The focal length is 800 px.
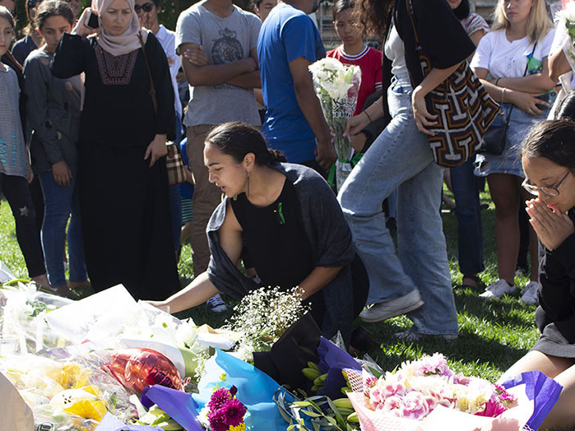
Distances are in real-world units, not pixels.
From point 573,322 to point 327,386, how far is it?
1.20 m

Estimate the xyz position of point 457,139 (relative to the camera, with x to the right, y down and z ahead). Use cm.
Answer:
(82, -37, 384)

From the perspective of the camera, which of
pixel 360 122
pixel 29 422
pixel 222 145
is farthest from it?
pixel 360 122

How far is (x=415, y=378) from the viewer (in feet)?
6.80

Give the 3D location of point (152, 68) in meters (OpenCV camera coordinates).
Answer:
(-0.87, -0.95, 5.25)

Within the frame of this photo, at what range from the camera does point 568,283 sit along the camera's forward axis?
3156mm

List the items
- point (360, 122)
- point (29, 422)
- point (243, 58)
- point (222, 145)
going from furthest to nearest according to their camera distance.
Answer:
point (243, 58), point (360, 122), point (222, 145), point (29, 422)

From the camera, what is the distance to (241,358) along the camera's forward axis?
9.01 ft

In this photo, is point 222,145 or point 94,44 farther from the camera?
point 94,44

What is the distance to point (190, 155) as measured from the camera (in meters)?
5.45

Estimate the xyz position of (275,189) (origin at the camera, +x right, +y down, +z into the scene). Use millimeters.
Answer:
(-58, -122, 3799)

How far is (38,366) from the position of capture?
2865 millimetres

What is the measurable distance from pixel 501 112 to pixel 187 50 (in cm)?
206

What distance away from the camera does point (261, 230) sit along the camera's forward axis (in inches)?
151

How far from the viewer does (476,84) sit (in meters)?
3.93

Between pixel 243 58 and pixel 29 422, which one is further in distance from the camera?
pixel 243 58

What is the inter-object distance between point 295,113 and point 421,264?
1.32 meters

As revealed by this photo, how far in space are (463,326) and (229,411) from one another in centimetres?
233

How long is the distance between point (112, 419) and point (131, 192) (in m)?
3.20

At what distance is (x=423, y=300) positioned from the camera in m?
4.14

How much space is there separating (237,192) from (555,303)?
4.93ft

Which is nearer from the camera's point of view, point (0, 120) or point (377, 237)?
point (377, 237)

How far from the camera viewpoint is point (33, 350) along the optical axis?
3279 mm
